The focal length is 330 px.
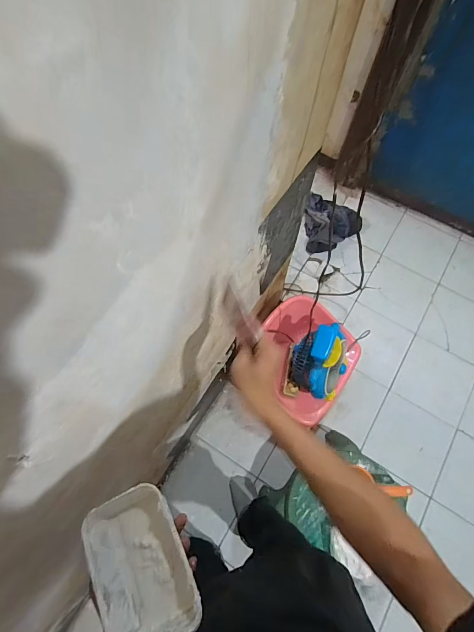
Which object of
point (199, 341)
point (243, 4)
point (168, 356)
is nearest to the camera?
point (243, 4)

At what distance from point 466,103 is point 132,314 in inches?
57.06

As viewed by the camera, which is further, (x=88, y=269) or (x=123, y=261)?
(x=123, y=261)

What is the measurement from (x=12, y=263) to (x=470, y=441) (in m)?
1.57

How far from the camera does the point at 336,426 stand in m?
1.35

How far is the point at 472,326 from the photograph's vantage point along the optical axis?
1412 millimetres

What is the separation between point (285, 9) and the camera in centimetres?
31.6

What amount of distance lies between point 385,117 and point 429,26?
1.014 ft

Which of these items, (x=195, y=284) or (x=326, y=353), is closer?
(x=195, y=284)

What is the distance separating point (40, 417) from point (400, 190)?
1.77 m

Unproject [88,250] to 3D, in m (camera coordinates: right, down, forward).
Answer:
(-0.113, -0.050, 0.253)

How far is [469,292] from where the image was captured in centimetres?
153.5

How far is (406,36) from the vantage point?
1.12 metres

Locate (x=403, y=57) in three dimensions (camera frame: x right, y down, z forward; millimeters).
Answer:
(586, -910, 1168)

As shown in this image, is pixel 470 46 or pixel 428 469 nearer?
pixel 470 46

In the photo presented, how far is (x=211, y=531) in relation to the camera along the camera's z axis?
1210mm

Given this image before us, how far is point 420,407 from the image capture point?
52.59 inches

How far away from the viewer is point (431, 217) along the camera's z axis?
1596 mm

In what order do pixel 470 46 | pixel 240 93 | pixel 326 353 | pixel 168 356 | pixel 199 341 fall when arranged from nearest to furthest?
pixel 240 93 < pixel 168 356 < pixel 199 341 < pixel 326 353 < pixel 470 46

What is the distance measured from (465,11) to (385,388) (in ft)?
4.19

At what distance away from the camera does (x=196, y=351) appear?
2.276 feet

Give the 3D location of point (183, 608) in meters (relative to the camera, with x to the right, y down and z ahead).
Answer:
(-0.068, 0.373, 0.423)

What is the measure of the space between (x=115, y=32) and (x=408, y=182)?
1692 mm
